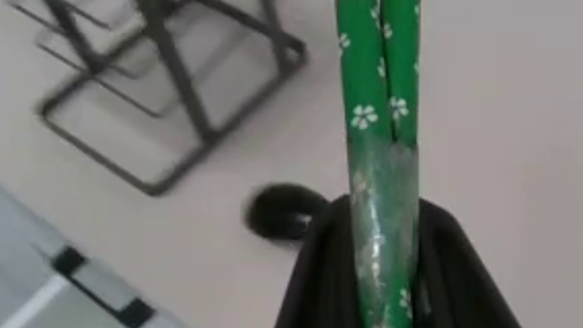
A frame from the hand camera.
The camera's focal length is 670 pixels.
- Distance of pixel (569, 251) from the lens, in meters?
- Roughly 0.363m.
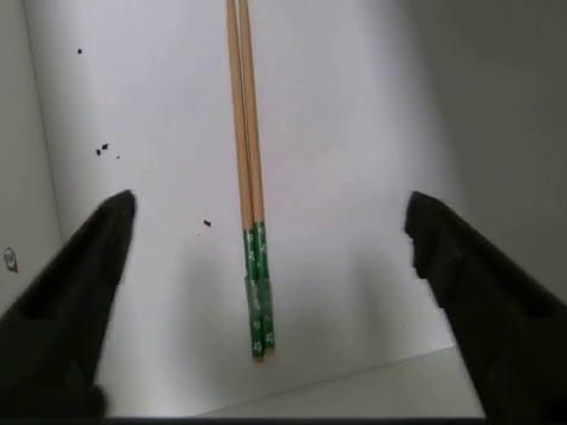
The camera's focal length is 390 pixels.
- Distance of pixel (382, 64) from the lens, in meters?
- Roughly 0.254m.
